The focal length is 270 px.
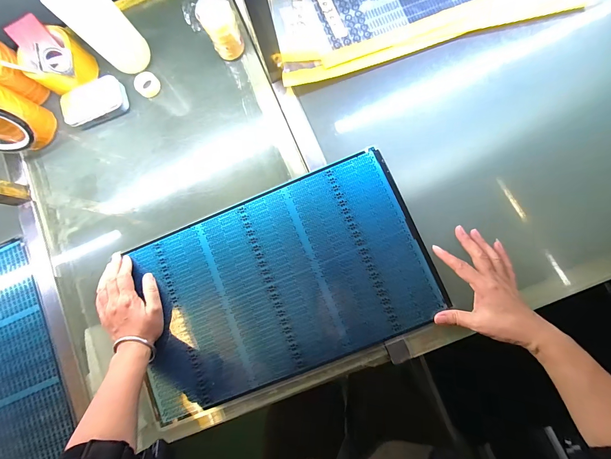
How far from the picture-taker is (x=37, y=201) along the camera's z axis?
481 mm

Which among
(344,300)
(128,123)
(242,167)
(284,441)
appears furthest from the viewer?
(284,441)

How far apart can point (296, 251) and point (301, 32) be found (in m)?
0.385

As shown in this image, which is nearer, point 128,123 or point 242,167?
point 242,167

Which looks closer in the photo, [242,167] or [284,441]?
[242,167]

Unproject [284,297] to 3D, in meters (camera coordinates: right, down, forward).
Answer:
(-0.034, 0.106, 0.420)

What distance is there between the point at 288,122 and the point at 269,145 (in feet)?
0.168

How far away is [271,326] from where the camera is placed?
0.417 meters

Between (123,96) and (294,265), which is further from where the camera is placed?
(123,96)

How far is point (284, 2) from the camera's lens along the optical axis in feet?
1.586

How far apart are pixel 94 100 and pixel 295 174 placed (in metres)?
0.382

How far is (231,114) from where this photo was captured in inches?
18.44

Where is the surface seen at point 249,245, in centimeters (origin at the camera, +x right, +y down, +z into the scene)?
(-9.2, 2.6, 43.4)

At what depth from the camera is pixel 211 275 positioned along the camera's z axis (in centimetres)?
43.5

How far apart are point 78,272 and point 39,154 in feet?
0.809

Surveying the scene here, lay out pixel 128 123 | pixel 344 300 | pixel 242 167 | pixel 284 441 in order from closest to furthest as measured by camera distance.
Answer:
pixel 344 300 < pixel 242 167 < pixel 128 123 < pixel 284 441

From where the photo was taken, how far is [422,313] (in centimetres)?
39.7

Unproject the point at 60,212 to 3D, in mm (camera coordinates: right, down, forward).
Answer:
(-442, -30, 481)

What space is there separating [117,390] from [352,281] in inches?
13.64

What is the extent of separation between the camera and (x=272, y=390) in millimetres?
412

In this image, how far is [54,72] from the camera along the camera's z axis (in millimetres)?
441

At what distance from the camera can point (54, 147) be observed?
50.7 cm

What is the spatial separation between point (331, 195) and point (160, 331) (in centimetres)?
34.9
